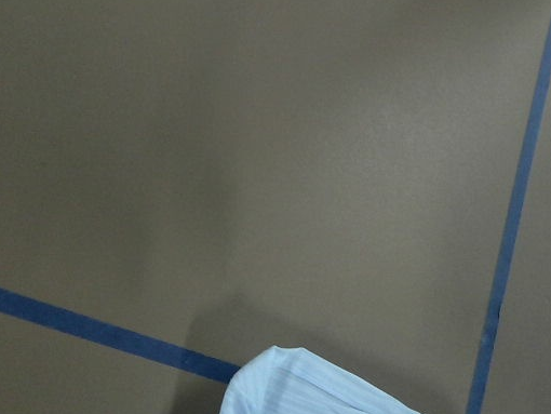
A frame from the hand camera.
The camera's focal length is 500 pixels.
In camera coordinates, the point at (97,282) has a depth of 24.2 cm.
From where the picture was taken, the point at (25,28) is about 25.2 cm away.
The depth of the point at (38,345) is 23.1 cm.
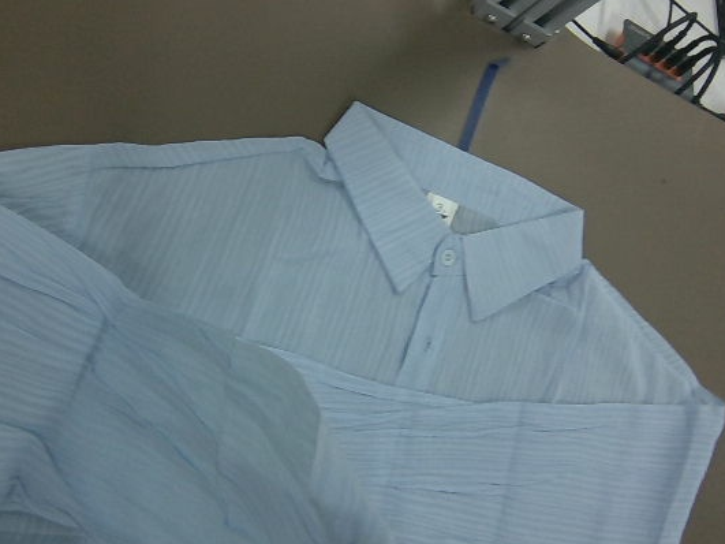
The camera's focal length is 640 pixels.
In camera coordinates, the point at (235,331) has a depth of 41.3 cm.
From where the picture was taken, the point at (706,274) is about 55.6 cm away.
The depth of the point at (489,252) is 48.1 cm.
